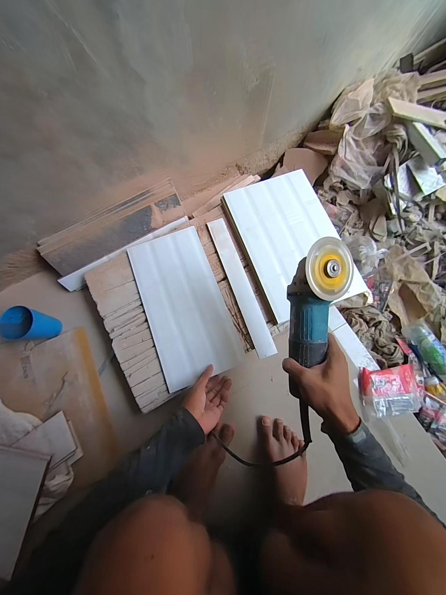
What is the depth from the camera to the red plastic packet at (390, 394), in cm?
58.1
